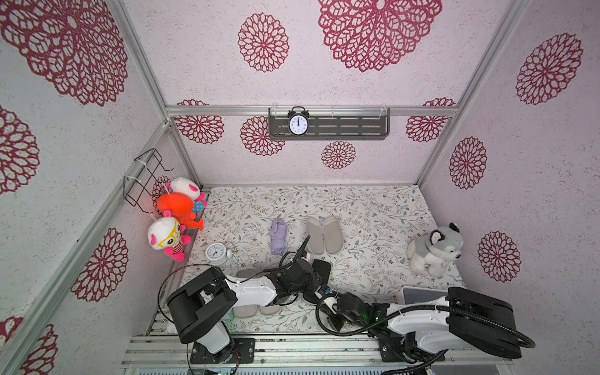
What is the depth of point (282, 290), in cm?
65.1
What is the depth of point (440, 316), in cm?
49.2
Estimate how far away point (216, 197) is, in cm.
119.5
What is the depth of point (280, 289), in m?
0.650
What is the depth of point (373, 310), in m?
0.673
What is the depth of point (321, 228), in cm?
106.5
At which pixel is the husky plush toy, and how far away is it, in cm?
(430, 254), 86.0 cm
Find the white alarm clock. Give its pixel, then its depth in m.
(216, 253), 0.946 m
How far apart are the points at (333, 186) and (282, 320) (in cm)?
70.9
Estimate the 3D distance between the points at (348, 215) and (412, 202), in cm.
34.1
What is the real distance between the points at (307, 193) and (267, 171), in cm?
23.6
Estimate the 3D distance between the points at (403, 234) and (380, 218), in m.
0.122
